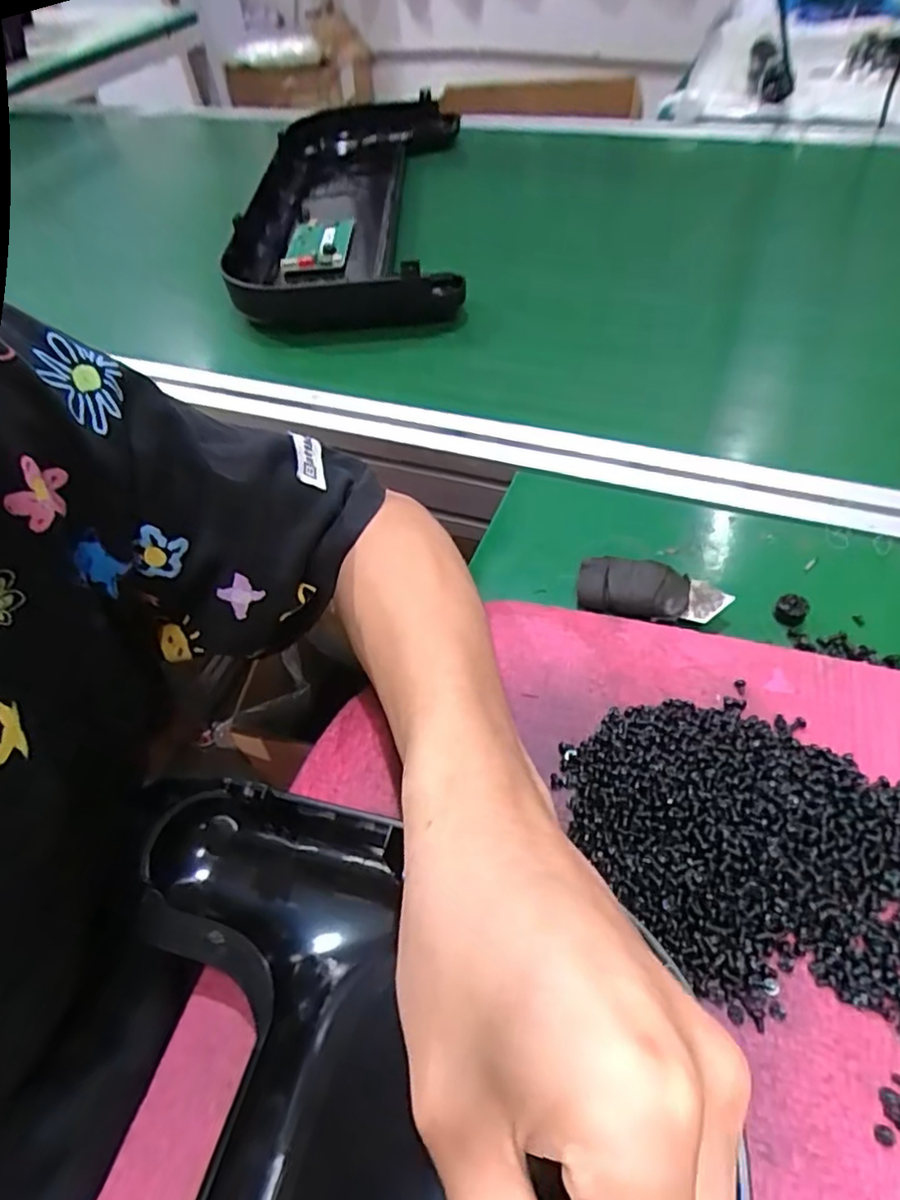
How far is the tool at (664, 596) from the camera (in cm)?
32.8
